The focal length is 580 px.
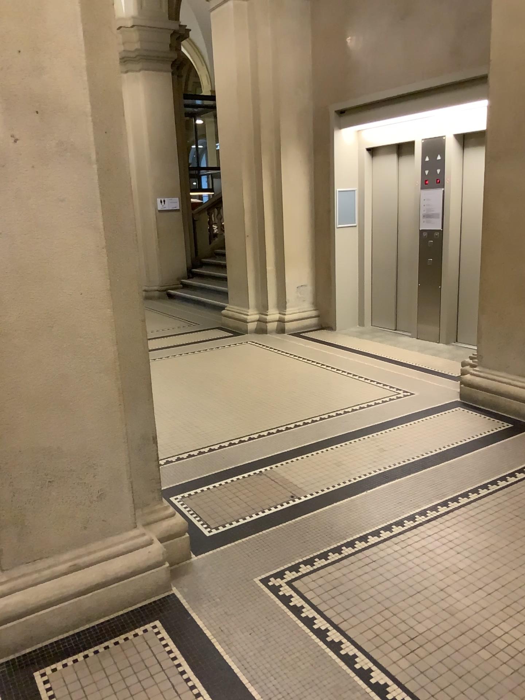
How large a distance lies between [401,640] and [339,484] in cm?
126

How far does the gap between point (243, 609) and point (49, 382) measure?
118cm

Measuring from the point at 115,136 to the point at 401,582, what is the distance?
2186 millimetres

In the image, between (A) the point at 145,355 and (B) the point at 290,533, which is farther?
(B) the point at 290,533

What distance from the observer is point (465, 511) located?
2.99 meters

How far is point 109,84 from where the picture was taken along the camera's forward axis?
2.27 metres

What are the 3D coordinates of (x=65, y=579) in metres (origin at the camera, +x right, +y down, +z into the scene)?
(-0.77, 0.93, 2.28)

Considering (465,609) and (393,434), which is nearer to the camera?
(465,609)

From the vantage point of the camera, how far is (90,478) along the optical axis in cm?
234

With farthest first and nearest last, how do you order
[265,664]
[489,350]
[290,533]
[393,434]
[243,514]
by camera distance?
[489,350]
[393,434]
[243,514]
[290,533]
[265,664]

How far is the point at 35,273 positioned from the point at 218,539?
155cm

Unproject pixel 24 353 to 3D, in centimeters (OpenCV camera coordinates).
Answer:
(-86, 4, 211)

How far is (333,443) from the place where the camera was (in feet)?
13.0

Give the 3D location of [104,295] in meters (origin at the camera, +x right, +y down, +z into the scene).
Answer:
(-0.61, -0.18, 2.27)

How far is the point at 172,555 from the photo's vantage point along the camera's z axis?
259 cm

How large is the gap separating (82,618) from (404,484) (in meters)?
1.86

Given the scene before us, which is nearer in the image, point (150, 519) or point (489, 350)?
point (150, 519)

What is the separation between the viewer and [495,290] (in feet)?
14.2

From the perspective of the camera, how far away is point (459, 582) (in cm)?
244

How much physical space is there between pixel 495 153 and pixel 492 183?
21 centimetres

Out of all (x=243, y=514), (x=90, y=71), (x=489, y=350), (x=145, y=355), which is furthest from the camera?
(x=489, y=350)

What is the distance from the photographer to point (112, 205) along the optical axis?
7.58 feet

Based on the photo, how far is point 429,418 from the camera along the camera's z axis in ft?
14.0
